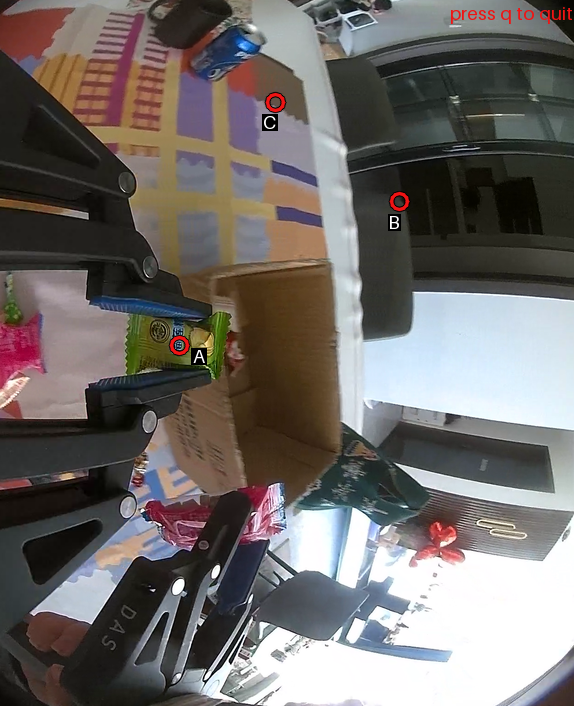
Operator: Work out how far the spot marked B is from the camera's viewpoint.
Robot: Around 58.4 centimeters.
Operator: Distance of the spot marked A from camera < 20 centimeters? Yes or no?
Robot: Yes.
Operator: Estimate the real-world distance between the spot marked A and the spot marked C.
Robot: Around 53.9 centimeters.
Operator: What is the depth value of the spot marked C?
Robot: Around 37.5 centimeters.
